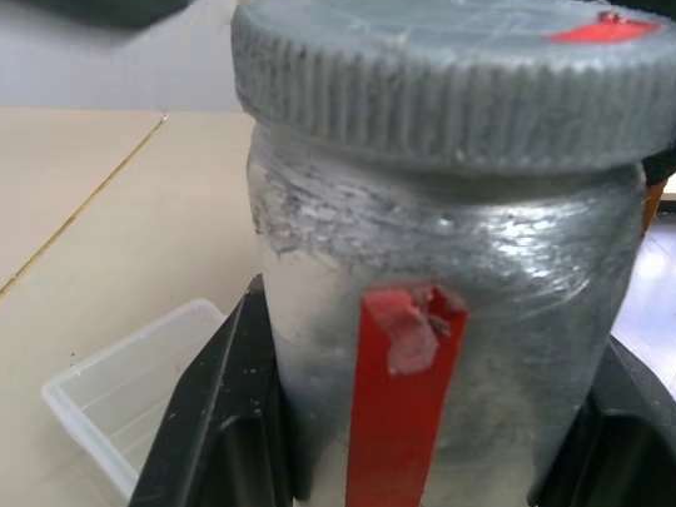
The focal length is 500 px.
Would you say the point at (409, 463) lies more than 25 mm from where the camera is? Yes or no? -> yes
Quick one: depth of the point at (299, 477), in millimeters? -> roughly 69 mm
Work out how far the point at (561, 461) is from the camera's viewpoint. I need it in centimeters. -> roughly 6.5 cm
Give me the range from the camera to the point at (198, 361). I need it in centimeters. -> roughly 6.7 cm
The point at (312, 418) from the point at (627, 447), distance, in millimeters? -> roughly 39 mm
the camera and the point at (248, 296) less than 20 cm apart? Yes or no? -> yes
